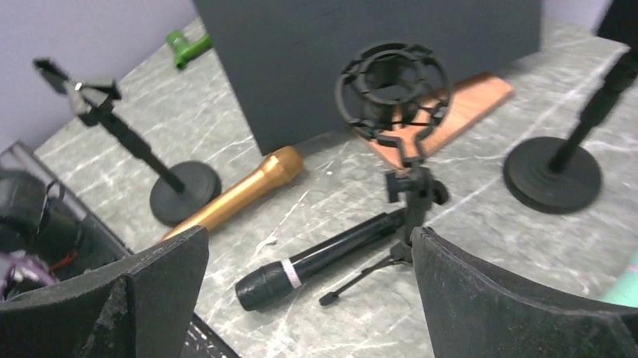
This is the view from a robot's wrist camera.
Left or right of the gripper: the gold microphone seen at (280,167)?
Left.
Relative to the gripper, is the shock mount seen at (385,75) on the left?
Nope.
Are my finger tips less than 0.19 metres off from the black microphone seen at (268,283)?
Nope.
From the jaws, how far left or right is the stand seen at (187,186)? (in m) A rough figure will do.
Left by 0.19 metres.
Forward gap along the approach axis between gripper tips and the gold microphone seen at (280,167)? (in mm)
242 millimetres.
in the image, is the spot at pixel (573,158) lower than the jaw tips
Nope.
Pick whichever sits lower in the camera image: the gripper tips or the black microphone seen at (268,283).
The black microphone seen at (268,283).
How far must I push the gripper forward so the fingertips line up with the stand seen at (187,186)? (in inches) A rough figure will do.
10 inches.
